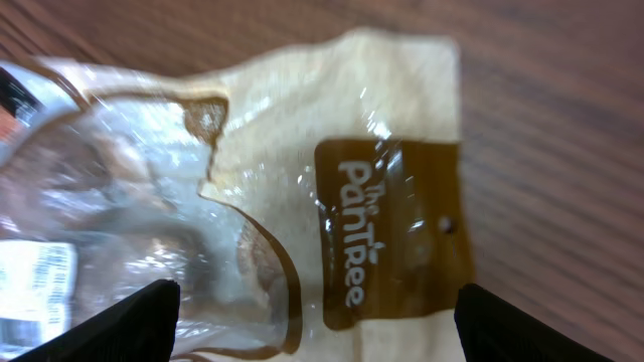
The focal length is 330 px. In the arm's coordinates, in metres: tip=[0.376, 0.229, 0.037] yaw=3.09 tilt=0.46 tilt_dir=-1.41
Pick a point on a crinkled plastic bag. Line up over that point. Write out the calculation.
Crinkled plastic bag: at (294, 145)
Spot straight below the gripper: (326, 272)
Gap right in the picture ≈ -0.015 m
Gap up in the picture ≈ 0.050 m
Picture right, in the arm's axes = (cos(yaw), sin(yaw)) = (cos(3.09), sin(3.09)) = (-0.999, 0.052)
Picture up, in the arm's axes = (-sin(yaw), cos(yaw)) = (-0.052, -0.999)
Move = gap right · picture right + gap up · picture up = -0.015 · (-0.999, 0.052) + 0.050 · (-0.052, -0.999) = (0.012, -0.051) m
New position = tip + move = (0.376, 0.229) + (0.012, -0.051) = (0.388, 0.178) m
Distance to move = √(0.012² + (-0.051)²) = 0.052 m
Lined up before moving (within 0.02 m)? 0.052 ≥ 0.02, so no
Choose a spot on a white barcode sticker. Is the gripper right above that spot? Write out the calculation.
White barcode sticker: at (36, 262)
Spot straight below the gripper: (326, 272)
Gap right in the picture ≈ -0.118 m
Gap up in the picture ≈ 0.001 m
Picture right, in the arm's axes = (cos(yaw), sin(yaw)) = (cos(3.09), sin(3.09)) = (-0.999, 0.052)
Picture up, in the arm's axes = (-sin(yaw), cos(yaw)) = (-0.052, -0.999)
Move = gap right · picture right + gap up · picture up = -0.118 · (-0.999, 0.052) + 0.001 · (-0.052, -0.999) = (0.118, -0.007) m
New position = tip + move = (0.376, 0.229) + (0.118, -0.007) = (0.494, 0.222) m
Distance to move = √(0.118² + (-0.007)²) = 0.118 m
Lined up (within 0.02 m)? 0.118 ≥ 0.02, so no
